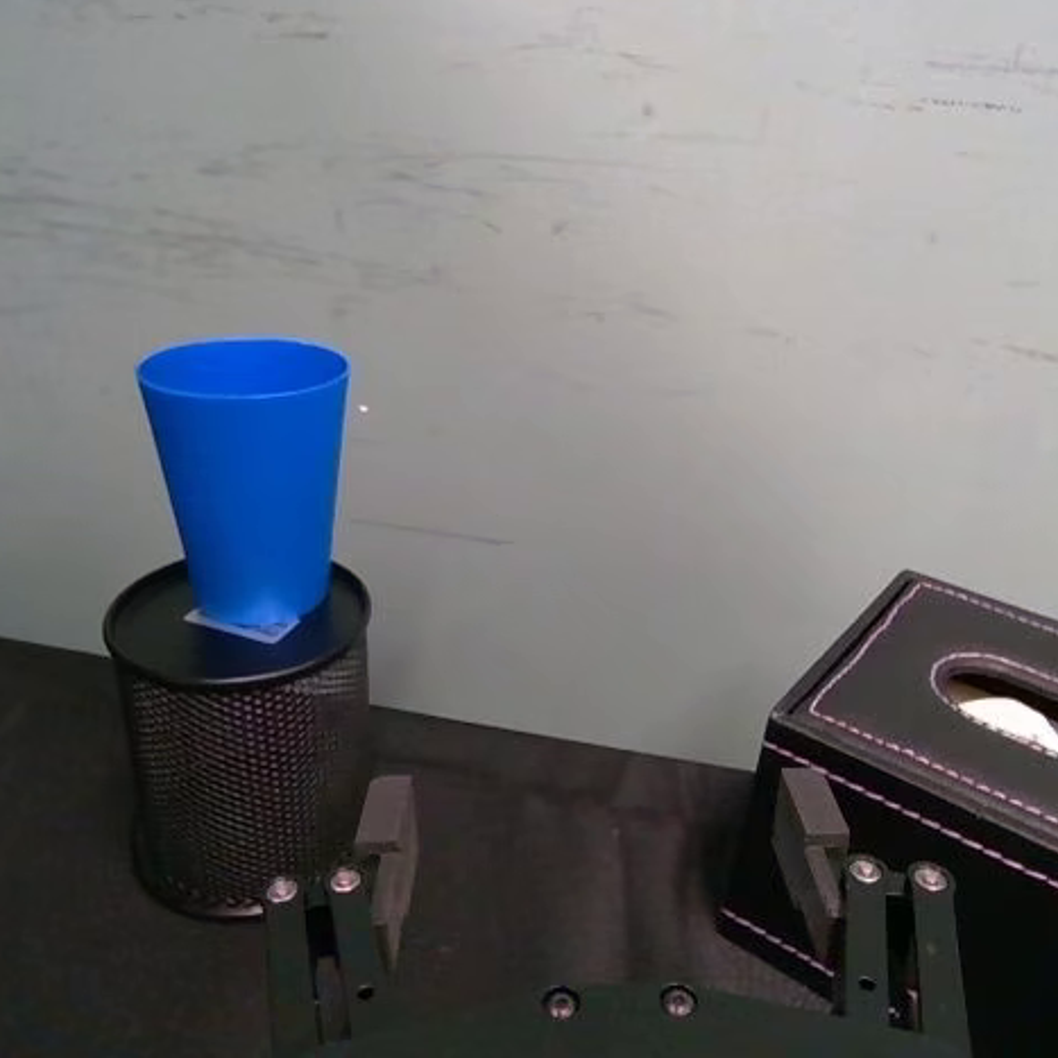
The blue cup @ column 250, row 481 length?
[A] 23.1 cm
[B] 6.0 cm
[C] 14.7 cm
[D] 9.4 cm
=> D
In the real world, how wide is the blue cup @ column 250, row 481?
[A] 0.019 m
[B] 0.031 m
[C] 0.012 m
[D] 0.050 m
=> D
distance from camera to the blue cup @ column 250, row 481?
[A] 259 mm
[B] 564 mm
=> A
